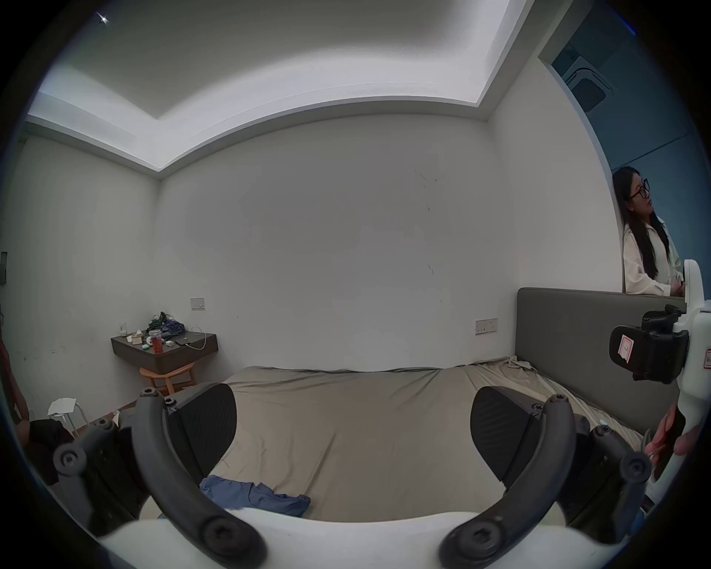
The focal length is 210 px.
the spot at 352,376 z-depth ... 124 cm.
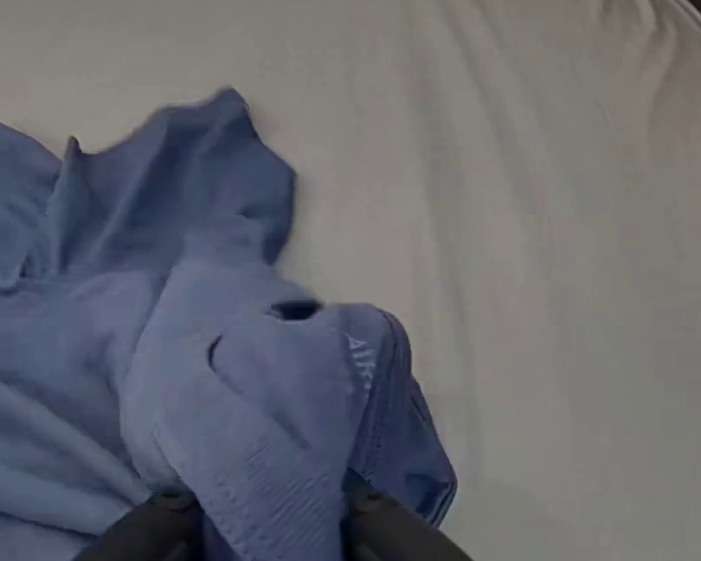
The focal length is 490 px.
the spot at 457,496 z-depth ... 22 cm.
